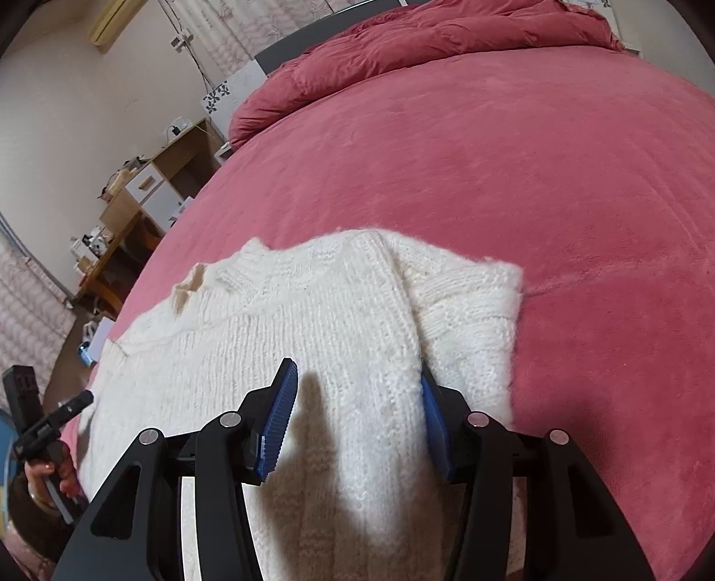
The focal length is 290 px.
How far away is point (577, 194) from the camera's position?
0.501 ft

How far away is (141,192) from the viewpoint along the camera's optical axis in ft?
4.01

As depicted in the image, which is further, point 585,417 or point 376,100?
point 376,100

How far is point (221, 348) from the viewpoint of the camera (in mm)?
179

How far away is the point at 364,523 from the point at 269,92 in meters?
1.19

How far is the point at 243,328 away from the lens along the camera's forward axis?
183 mm

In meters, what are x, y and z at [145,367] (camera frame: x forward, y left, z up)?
(0.220, 0.211, -0.075)

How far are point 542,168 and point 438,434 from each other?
219 millimetres

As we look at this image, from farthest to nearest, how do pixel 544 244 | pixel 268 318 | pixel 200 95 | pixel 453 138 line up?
pixel 200 95 > pixel 453 138 > pixel 268 318 > pixel 544 244

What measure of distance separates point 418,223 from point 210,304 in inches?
7.33

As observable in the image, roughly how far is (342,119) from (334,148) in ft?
0.55

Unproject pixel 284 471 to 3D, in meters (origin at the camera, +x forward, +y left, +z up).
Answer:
(0.102, 0.031, -0.077)

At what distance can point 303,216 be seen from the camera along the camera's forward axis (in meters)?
0.28

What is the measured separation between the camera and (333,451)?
0.338 feet

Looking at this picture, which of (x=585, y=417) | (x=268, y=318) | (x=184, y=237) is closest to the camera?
(x=585, y=417)

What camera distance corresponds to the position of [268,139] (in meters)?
0.70

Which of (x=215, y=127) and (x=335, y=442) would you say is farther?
(x=215, y=127)

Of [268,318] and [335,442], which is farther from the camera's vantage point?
[268,318]

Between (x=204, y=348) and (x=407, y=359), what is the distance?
15.5 centimetres

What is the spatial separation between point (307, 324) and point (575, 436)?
0.15 metres

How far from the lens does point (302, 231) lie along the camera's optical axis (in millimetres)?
264

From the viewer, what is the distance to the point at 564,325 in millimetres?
114

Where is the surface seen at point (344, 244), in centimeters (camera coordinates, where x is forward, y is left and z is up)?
(19.4, 0.9, 3.2)
